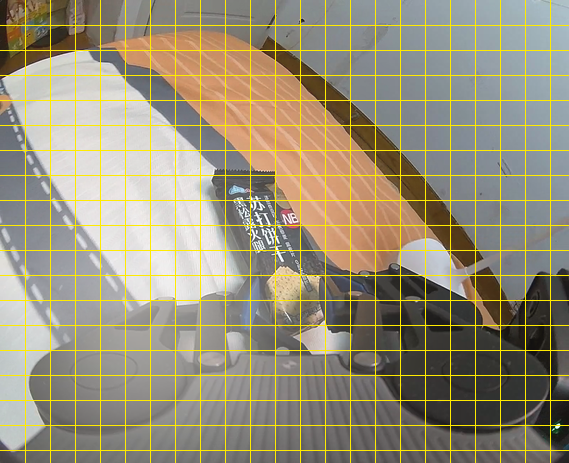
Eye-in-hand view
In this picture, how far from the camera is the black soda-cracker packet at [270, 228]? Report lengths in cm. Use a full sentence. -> From the viewpoint of this photo, the black soda-cracker packet at [270, 228] is 17.3 centimetres away.
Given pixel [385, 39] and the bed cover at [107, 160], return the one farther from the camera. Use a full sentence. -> Measured from the camera, the farther of pixel [385, 39] and the bed cover at [107, 160] is pixel [385, 39].
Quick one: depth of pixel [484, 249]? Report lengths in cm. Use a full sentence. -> By my estimate, pixel [484, 249] is 122.7 centimetres from the camera.
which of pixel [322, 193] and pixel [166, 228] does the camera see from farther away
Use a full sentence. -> Between pixel [166, 228] and pixel [322, 193], the one that lies farther from the camera is pixel [322, 193].
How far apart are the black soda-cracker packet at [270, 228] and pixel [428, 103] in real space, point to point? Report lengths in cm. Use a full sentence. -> Measured point to point, the black soda-cracker packet at [270, 228] and pixel [428, 103] are 129.2 centimetres apart.
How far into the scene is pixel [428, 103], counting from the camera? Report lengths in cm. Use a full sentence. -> The camera sees pixel [428, 103] at a depth of 108.9 centimetres.
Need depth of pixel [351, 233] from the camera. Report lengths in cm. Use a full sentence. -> By my estimate, pixel [351, 233] is 24.4 centimetres from the camera.
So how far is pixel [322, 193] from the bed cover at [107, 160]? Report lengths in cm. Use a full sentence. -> The distance separating pixel [322, 193] and the bed cover at [107, 160] is roughly 19.3 centimetres.
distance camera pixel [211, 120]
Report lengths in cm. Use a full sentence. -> From where the picture was taken, pixel [211, 120] is about 23.4 centimetres away.
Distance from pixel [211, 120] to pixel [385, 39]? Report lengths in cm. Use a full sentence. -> The distance from pixel [385, 39] to pixel [211, 120] is 127.4 centimetres.
